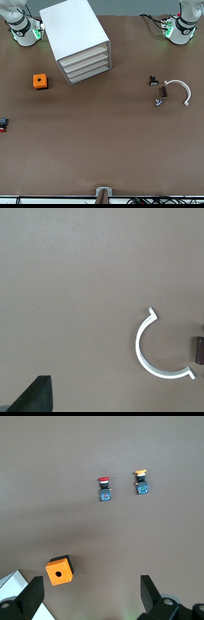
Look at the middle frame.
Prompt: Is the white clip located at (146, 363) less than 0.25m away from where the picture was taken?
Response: No

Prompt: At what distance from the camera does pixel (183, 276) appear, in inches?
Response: Pixel (183, 276) sits about 23.2in away.

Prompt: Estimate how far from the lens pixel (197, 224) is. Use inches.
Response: It's 22.1in away.

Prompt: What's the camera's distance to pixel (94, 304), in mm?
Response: About 640mm.

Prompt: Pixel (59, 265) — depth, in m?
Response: It's about 0.636m away.

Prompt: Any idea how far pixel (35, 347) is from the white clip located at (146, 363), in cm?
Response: It comes to 27.6cm.

